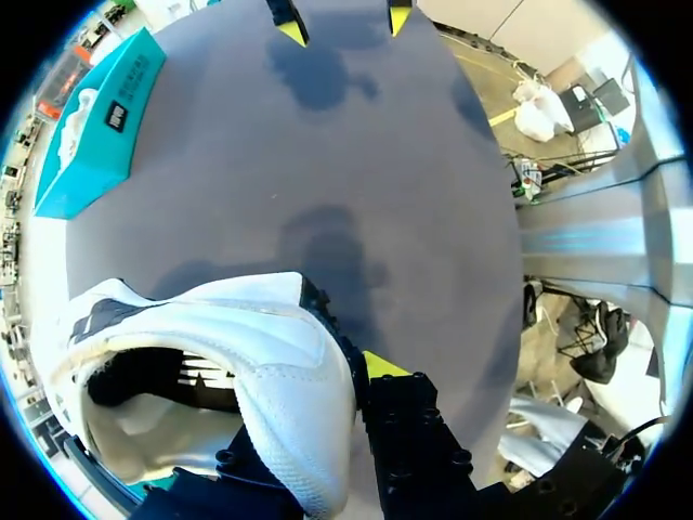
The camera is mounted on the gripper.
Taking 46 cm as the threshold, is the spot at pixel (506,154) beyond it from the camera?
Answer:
yes
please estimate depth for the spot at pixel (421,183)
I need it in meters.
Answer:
0.278 m
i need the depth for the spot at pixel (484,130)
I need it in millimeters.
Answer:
284 mm
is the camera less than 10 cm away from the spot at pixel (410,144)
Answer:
no
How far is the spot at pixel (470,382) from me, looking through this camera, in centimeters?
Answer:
29.1 cm
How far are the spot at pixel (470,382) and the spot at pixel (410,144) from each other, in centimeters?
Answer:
37.1 cm
